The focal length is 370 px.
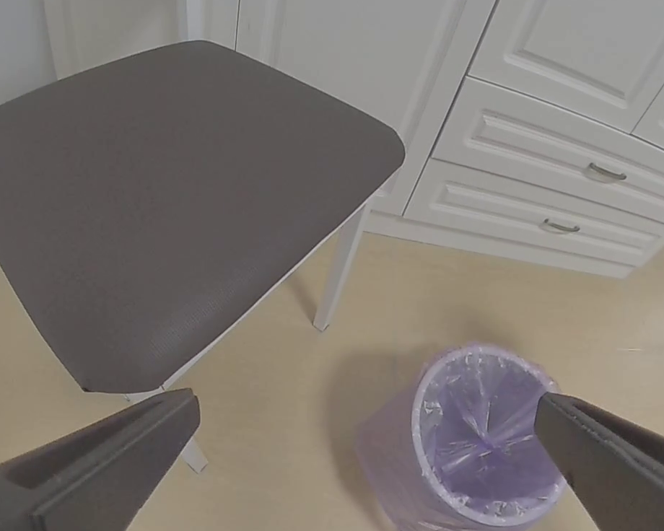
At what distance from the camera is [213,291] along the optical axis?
0.796 ft

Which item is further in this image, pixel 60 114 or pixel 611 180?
pixel 611 180

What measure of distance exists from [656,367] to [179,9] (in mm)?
1357

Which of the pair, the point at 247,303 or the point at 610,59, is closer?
the point at 247,303

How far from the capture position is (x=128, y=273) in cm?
23.4

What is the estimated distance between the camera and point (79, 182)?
0.883ft

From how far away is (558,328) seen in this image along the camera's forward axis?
0.840 meters

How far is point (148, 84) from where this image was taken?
374mm

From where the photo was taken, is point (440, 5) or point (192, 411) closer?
point (192, 411)

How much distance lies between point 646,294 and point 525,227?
59.7 centimetres

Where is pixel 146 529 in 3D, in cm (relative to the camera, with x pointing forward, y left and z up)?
(47.0, 27.7, -39.6)

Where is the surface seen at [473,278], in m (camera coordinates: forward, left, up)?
(0.891, -0.349, -0.038)

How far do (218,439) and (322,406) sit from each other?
0.598 feet

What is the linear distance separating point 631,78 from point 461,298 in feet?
1.950

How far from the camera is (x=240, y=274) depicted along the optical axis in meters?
0.255

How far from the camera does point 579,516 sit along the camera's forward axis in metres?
0.565

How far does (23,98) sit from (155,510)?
574mm

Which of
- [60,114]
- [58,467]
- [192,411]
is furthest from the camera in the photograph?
[60,114]

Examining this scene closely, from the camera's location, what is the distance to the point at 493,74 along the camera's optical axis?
0.559m

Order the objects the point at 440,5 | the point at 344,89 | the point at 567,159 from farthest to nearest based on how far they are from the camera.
the point at 567,159 → the point at 344,89 → the point at 440,5

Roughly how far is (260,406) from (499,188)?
650 millimetres

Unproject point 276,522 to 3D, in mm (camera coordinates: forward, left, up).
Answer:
(517, 89, -393)

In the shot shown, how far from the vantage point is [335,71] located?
592 mm
